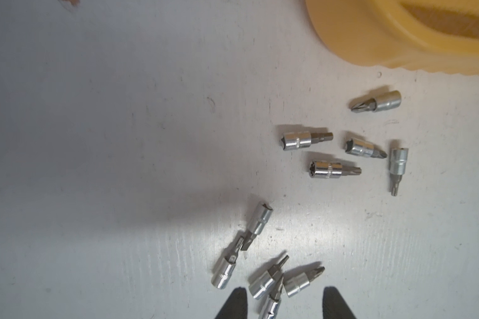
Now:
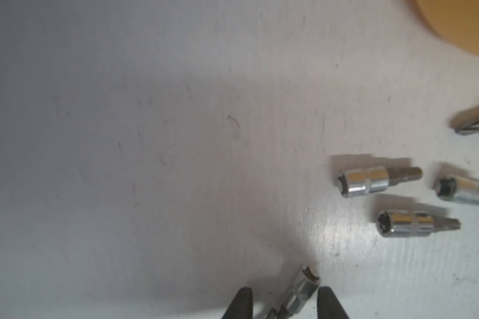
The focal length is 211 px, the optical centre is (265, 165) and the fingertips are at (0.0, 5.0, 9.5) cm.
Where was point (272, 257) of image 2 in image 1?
[239, 197]
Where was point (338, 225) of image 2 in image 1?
[284, 173]
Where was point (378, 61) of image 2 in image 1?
[301, 66]
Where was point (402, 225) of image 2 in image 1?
[322, 169]
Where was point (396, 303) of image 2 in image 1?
[328, 232]
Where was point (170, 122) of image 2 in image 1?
[168, 100]
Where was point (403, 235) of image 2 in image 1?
[323, 176]
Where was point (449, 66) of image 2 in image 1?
[344, 71]
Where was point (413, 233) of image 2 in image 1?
[329, 175]
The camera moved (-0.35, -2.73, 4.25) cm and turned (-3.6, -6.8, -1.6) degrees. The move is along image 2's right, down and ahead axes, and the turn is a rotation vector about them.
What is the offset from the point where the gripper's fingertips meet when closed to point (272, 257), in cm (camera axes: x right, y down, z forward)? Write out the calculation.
Same point in image 1: (239, 197)
Lens distortion: small
Corrected for the turn = (239, 197) rotated by (3.6, 6.8, 1.6) degrees = (264, 183)
Parallax in y = 183 - 257 = -74 px
Pixels from centre = 183 - 165 = 18 px
Depth = (focal length · move down - pixels from centre · move ahead) / parallax = (211 · (-2.73) - 18 · 4.25) / (-74) = (-576.03 - 76.5) / (-74) = -652.53 / (-74) = 8.8 cm
Right of the camera ≈ 0.3 cm
Down from the camera ≈ 3.6 cm
Offset = (right, down, depth) - fingertips = (0.3, 3.6, 8.8) - (0.0, 5.0, 9.5) = (0.3, -1.4, -0.7) cm
Between the fingers? maybe
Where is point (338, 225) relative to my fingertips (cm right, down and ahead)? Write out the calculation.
Same point in image 1: (284, 173)
Lens distortion: small
Corrected for the turn = (284, 173) rotated by (3.6, 6.8, 1.6) degrees = (310, 161)
Parallax in y = 161 - 225 = -64 px
Pixels from centre = 161 - 165 = -4 px
Depth = (focal length · move down - pixels from centre · move ahead) / parallax = (211 · (-2.73) - (-4) · 4.25) / (-64) = (-576.03 - (-17)) / (-64) = -559.03 / (-64) = 8.7 cm
Right of the camera ≈ 3.0 cm
Down from the camera ≈ 2.3 cm
Offset = (right, down, depth) - fingertips = (3.0, 2.3, 8.7) - (0.0, 5.0, 9.5) = (3.0, -2.7, -0.8) cm
Between the fingers? no
